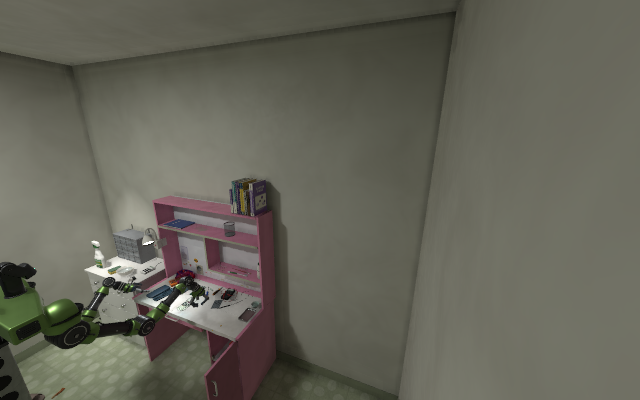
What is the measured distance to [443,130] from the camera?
1052 mm

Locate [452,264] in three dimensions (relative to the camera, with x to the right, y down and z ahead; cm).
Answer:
(32.2, 15.7, 56.8)

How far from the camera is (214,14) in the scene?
118.5cm

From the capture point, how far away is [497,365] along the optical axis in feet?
0.913

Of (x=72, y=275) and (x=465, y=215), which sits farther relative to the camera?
(x=72, y=275)

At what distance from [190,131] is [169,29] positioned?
0.700 metres

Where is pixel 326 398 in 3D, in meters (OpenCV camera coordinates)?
(0.052, 1.581, 1.861)

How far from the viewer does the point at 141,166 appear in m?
2.205

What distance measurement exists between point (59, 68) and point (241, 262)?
7.971 ft

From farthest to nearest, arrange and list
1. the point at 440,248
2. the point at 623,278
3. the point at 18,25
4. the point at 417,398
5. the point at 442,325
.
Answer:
the point at 18,25 → the point at 417,398 → the point at 440,248 → the point at 442,325 → the point at 623,278

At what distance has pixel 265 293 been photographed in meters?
1.829

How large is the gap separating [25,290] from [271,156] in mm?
1391

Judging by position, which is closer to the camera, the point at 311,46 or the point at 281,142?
the point at 311,46

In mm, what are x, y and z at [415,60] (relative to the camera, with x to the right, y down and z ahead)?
(498, -728, 1219)

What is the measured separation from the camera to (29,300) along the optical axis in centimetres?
103.8

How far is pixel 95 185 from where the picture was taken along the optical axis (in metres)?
2.472

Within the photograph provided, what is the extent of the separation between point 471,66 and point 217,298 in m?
2.160

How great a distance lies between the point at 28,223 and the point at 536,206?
3337 mm

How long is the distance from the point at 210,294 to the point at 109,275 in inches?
40.37

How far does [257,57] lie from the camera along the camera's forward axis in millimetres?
1524

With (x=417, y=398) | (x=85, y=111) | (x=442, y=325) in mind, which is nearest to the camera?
(x=442, y=325)

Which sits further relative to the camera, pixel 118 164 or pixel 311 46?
pixel 118 164

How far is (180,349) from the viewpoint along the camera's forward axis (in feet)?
7.400
